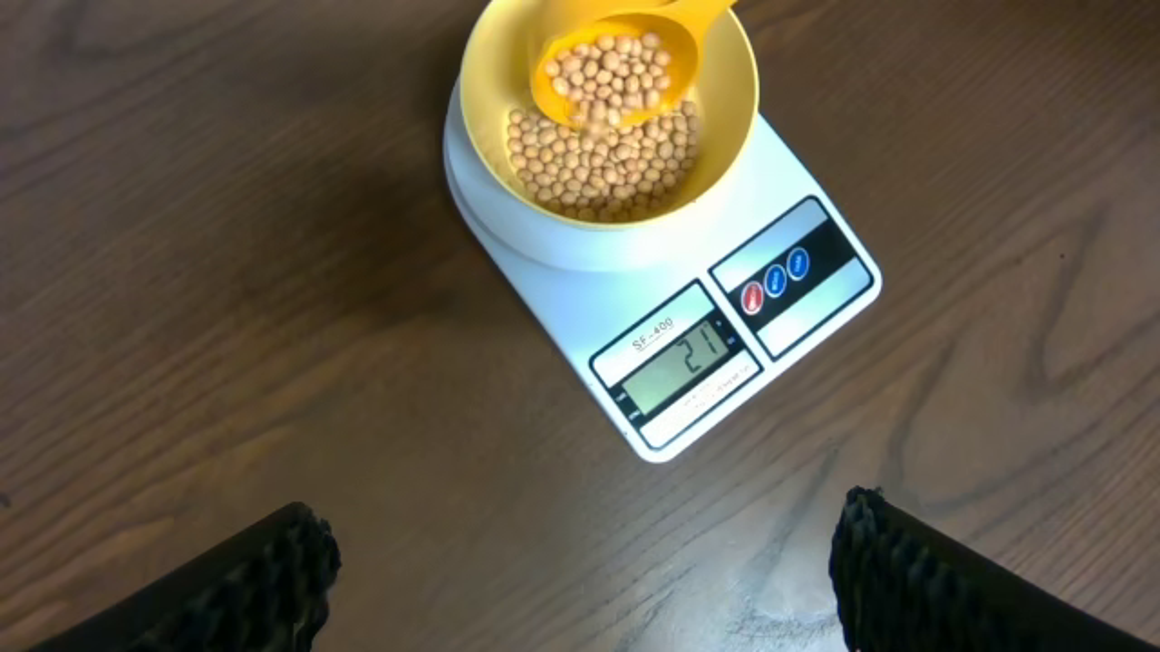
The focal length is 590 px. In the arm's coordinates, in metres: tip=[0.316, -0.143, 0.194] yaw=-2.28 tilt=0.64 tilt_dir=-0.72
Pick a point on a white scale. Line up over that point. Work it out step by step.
White scale: pixel (678, 334)
Where the gripper would land: (578, 468)
Offset right in the image: about 0.048 m
Offset up in the image: about 0.064 m
Image right, in the arm's axes = (cos(yaw), sin(yaw)) = (cos(-2.28), sin(-2.28)) = (-0.651, -0.759)
Image up, in the arm's axes = (-sin(yaw), cos(yaw)) = (0.759, -0.651)
Move = offset right * image right + offset up * image up = 0.048 * (-0.651, -0.759) + 0.064 * (0.759, -0.651) = (0.017, -0.078) m
Goal = tip + move = (0.316, -0.143) + (0.017, -0.078) = (0.333, -0.221) m
Length of the move = sqrt(0.017^2 + (-0.078)^2) = 0.080 m
Lined up to begin with (within 0.02 m)? 0.080 >= 0.02, so no
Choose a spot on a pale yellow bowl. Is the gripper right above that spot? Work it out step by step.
Pale yellow bowl: pixel (493, 75)
Where the gripper would land: (578, 468)
Offset right in the image: about -0.037 m
Offset up in the image: about 0.165 m
Image right, in the arm's axes = (cos(yaw), sin(yaw)) = (cos(-2.28), sin(-2.28)) = (-0.651, -0.759)
Image up, in the arm's axes = (-sin(yaw), cos(yaw)) = (0.759, -0.651)
Move = offset right * image right + offset up * image up = -0.037 * (-0.651, -0.759) + 0.165 * (0.759, -0.651) = (0.149, -0.079) m
Goal = tip + move = (0.316, -0.143) + (0.149, -0.079) = (0.465, -0.222) m
Length of the move = sqrt(0.149^2 + (-0.079)^2) = 0.169 m
Lined up (within 0.02 m)? 0.169 >= 0.02, so no
